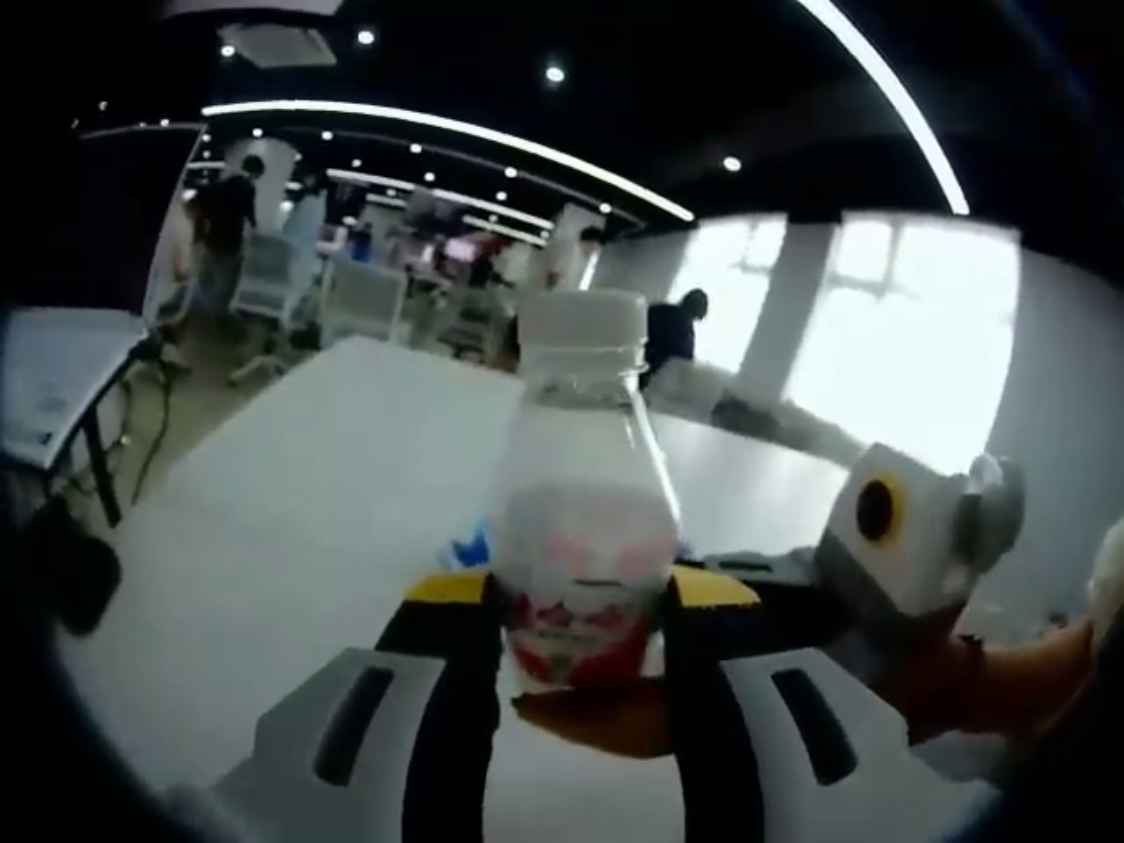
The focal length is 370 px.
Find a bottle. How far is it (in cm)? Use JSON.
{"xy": [583, 513], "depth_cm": 7.9}
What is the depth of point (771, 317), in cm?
294.1
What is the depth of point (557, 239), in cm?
532.7
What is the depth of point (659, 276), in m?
4.841
